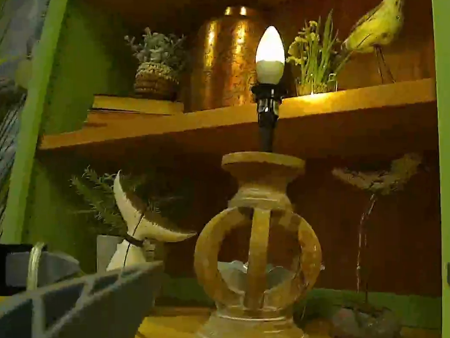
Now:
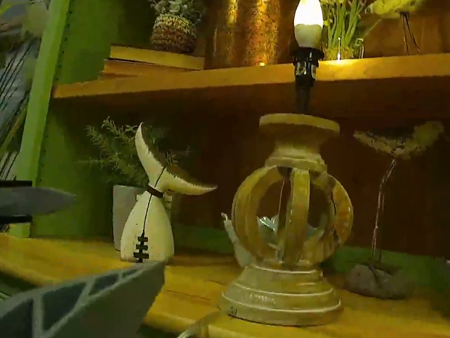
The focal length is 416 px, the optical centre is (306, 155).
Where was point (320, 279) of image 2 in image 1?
[288, 326]
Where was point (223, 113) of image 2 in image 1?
[205, 157]
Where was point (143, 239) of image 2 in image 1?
hidden
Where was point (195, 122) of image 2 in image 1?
[181, 168]
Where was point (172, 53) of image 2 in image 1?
[154, 100]
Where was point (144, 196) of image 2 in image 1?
[123, 245]
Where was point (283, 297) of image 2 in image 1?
out of view
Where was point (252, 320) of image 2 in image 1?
out of view
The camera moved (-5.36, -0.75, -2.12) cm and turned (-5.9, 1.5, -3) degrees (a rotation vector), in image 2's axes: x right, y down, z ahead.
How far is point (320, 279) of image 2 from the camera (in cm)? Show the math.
In image 1: (288, 326)
Lens distortion: small
Without the rotation = (288, 326) rotated by (5.9, -1.5, 3) degrees = (270, 277)
Shift in x = 270 - 320 = -50 px
Pixels from centre = 270 - 306 = -36 px
Depth = (focal length × move right - pixels from centre × move ahead) / shift = (416 × (-5.36) - (-36) × (-2.12)) / (-50) = (-2229.76 - 76.32) / (-50) = -2306.08 / (-50) = 46.1 cm
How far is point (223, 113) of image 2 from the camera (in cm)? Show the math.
In image 1: (205, 157)
Lens distortion: small
Without the rotation = (205, 157) rotated by (5.9, -1.5, 3) degrees = (194, 108)
Shift in x = 194 - 223 = -29 px
Pixels from centre = 194 - 306 = -112 px
Depth = (focal length × move right - pixels from centre × move ahead) / shift = (416 × (-5.36) - (-112) × (-2.12)) / (-29) = (-2229.76 - 237.44) / (-29) = -2467.2 / (-29) = 85.1 cm
